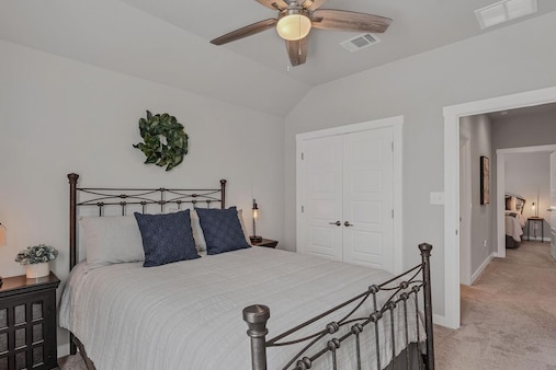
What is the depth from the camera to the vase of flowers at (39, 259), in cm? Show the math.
Edge pixels: (15, 256), (57, 256)
Physical size across the line of sight: about 32.6 cm
Size in pixels = 57 - 15 = 42 px
Focal length: about 310 px
Depth = focal length * physical size / size in pixels = 310 * 32.6 / 42 = 240.6 cm
